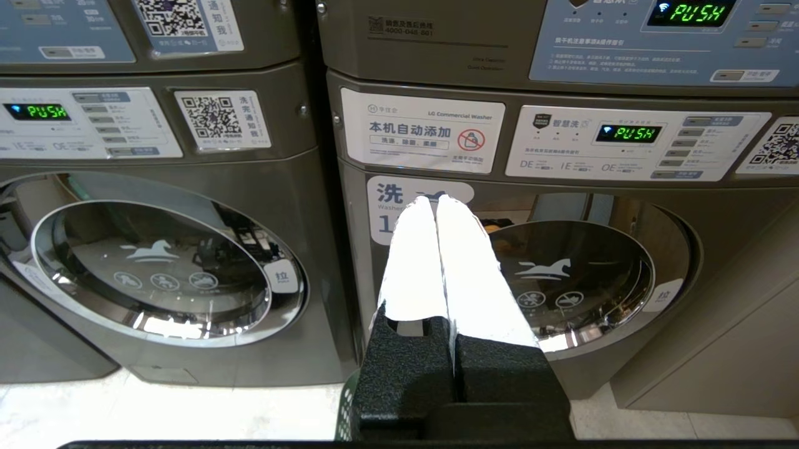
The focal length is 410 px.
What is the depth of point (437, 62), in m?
0.428
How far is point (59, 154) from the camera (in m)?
0.545
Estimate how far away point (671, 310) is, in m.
0.819
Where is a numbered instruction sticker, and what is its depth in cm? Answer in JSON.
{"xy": [406, 131], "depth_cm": 50.1}
